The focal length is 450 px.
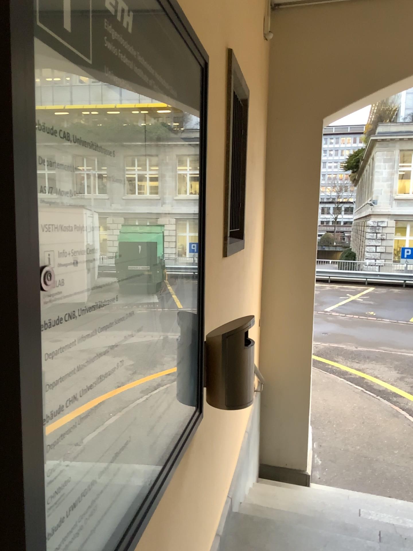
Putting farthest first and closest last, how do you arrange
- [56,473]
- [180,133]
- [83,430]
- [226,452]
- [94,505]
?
[226,452], [180,133], [94,505], [83,430], [56,473]

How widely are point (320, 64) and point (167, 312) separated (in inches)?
132

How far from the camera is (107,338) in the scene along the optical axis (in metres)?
0.80

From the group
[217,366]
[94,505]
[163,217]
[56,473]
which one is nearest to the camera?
[56,473]

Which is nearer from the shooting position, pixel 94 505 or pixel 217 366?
pixel 94 505

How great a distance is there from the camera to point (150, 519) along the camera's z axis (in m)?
1.15

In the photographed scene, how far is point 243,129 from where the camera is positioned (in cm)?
257

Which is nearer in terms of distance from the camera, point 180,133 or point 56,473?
point 56,473

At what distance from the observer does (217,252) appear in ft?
6.41

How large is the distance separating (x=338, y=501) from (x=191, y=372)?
234 centimetres

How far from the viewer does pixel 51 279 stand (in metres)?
0.61

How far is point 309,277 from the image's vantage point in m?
4.02

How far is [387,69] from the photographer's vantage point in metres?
3.62

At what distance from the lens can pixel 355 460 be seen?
4.73m

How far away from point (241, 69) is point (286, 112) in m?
1.56

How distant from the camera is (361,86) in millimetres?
3691

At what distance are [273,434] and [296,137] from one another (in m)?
2.68

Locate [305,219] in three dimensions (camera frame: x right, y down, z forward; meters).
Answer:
(0.87, -0.43, 3.95)

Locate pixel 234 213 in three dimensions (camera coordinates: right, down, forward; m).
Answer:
(0.16, -0.31, 2.48)

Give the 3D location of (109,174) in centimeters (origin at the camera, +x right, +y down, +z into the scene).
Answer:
(-17, -16, 78)

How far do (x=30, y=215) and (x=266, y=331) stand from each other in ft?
12.2

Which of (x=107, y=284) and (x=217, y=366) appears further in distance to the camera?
(x=217, y=366)

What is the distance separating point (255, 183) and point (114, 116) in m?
2.07
